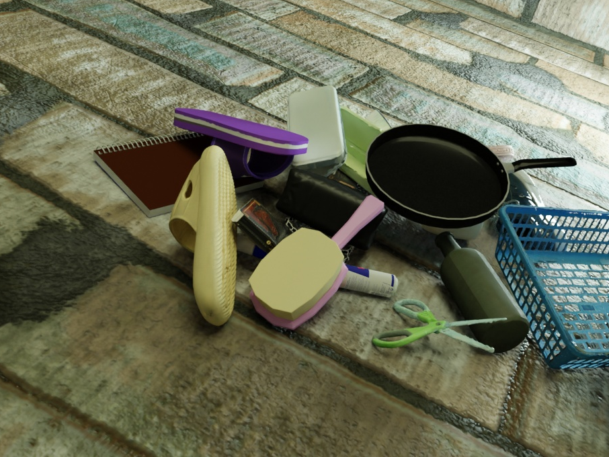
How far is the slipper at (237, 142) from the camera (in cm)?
98.2
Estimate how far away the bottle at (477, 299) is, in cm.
87.9
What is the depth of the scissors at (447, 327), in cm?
78.6
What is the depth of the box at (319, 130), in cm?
104.8
